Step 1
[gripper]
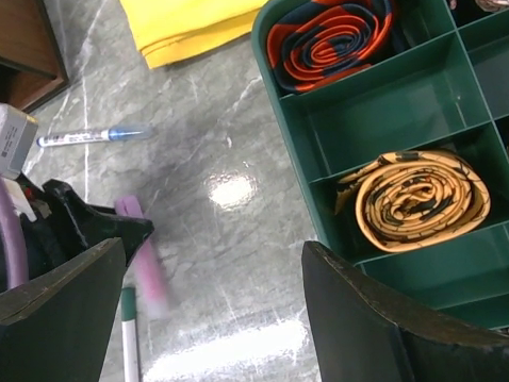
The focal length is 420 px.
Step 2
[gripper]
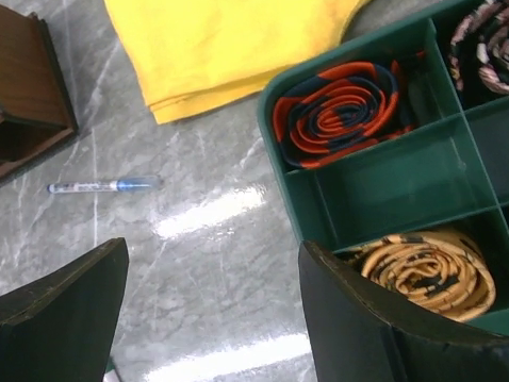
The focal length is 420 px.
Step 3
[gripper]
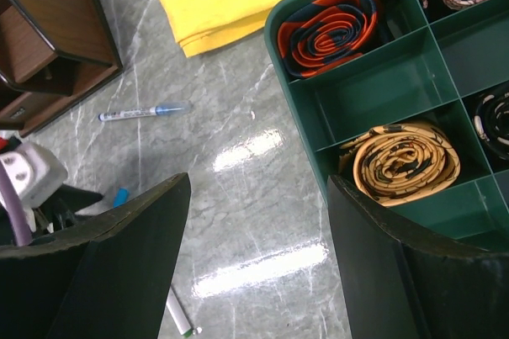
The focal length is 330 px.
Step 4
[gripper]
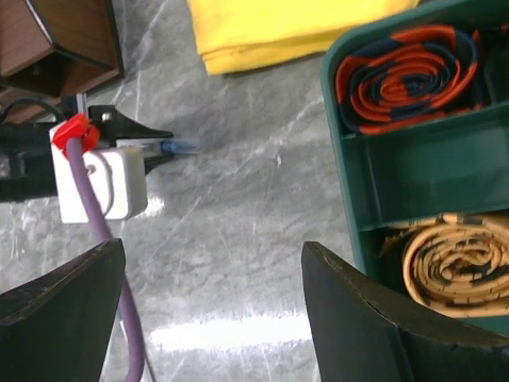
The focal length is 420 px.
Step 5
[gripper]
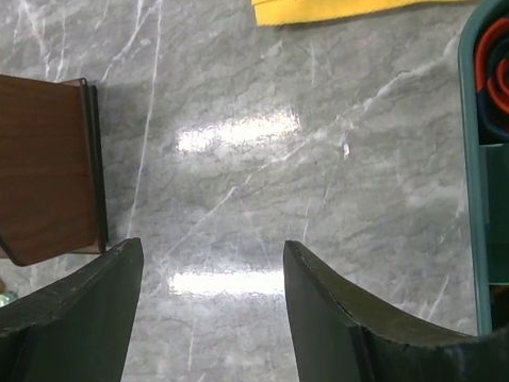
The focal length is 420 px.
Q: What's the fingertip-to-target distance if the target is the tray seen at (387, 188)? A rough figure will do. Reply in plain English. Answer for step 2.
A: The gap between the jaw tips and the tray seen at (387, 188) is about 9 inches.
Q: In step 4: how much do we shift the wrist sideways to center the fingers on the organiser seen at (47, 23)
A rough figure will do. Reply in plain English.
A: Lining my fingers up with the organiser seen at (47, 23) takes a sideways move of 6 inches to the left.
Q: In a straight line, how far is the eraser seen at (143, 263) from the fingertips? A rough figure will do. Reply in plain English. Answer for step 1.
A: Measured at the fingertips, my distance to the eraser seen at (143, 263) is 11 inches.
